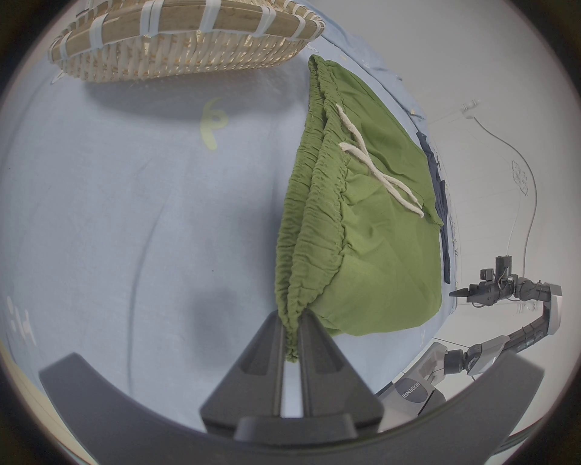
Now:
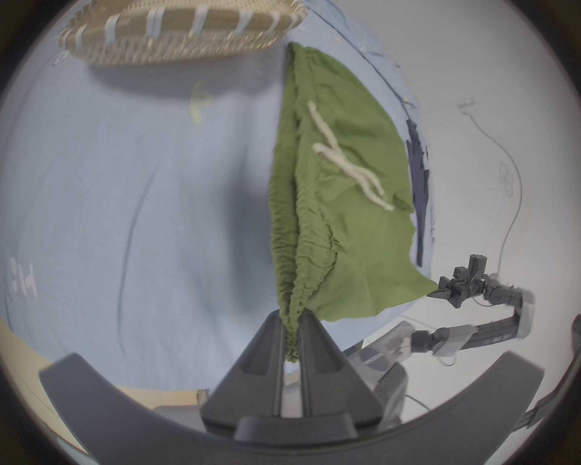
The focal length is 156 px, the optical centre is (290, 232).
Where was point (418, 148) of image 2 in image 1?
[431, 159]
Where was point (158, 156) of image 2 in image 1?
[164, 191]
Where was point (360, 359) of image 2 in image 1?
[397, 393]
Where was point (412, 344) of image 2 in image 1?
[446, 366]
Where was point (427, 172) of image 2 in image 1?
[442, 182]
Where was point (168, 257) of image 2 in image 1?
[184, 321]
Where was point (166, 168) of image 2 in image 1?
[175, 207]
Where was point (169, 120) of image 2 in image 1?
[176, 145]
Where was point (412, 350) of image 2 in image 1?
[445, 371]
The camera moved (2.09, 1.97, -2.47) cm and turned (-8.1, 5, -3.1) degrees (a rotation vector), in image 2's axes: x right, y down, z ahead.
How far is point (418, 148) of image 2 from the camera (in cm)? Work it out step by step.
In image 1: (431, 159)
Lens distortion: too large to triangulate
Depth by eye ≈ 54.3 cm
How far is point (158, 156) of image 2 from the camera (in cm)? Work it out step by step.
In image 1: (164, 191)
Lens distortion: too large to triangulate
Depth by eye ≈ 9.2 cm
